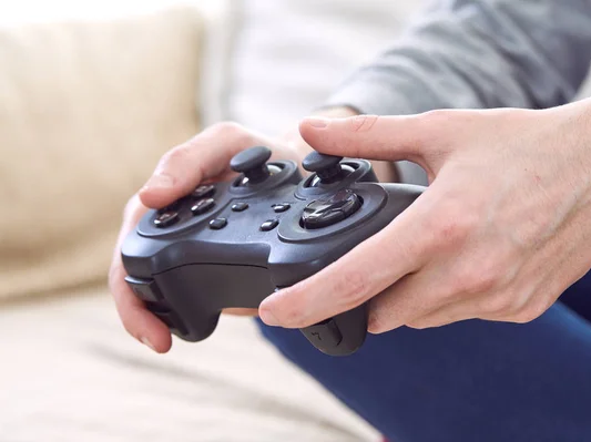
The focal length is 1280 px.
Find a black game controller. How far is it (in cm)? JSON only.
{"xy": [260, 242], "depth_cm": 53.4}
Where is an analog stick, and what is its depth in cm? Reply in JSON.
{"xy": [324, 166], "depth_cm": 54.7}
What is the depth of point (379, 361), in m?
0.654
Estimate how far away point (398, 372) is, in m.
0.650
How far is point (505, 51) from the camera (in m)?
0.770
